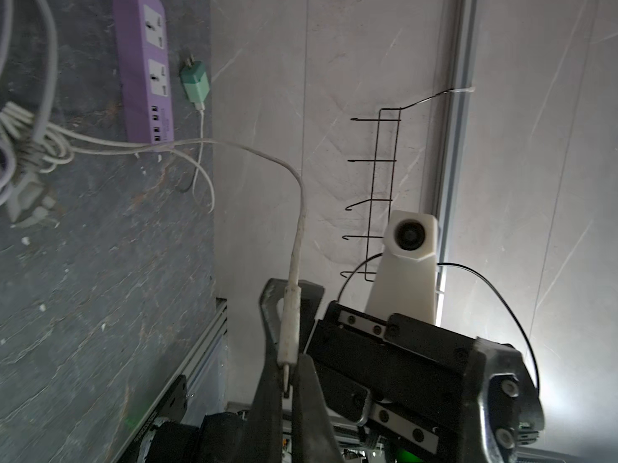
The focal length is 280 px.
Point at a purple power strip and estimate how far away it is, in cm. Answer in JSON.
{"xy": [140, 16], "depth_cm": 29.2}
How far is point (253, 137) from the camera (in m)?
0.61
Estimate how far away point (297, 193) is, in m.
0.62
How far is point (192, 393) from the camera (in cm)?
51.6
